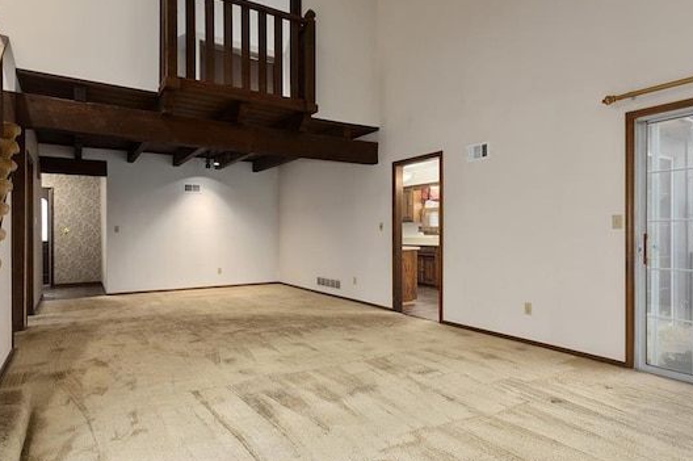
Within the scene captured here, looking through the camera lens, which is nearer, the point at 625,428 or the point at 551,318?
the point at 625,428

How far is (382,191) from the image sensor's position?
6142 millimetres

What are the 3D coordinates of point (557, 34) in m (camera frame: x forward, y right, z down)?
(4.05, 1.93, -1.80)

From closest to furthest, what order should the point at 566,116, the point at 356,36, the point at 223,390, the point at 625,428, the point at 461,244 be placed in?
the point at 625,428 < the point at 223,390 < the point at 566,116 < the point at 461,244 < the point at 356,36

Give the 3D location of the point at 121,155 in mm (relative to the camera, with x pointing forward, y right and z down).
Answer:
(7590, -4146, -1373)

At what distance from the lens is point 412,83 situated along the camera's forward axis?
18.2 ft

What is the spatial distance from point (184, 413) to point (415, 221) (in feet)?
24.5

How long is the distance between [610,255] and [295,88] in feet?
12.2

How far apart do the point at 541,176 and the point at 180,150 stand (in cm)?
589

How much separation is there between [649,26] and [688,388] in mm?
2706

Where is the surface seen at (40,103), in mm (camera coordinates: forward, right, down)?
(3917, -2944, -1220)

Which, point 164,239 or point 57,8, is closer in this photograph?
point 57,8

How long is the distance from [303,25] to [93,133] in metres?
2.70

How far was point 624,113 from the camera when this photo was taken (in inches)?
142

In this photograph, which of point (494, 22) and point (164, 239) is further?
point (164, 239)

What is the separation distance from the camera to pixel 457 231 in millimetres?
5060

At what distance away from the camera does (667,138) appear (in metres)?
3.48

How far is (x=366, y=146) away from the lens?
19.8 feet

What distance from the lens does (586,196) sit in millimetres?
3837

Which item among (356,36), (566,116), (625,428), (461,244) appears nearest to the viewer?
(625,428)

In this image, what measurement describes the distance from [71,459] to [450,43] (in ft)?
16.9

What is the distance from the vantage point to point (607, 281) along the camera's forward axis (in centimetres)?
371

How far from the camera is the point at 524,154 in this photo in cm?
432
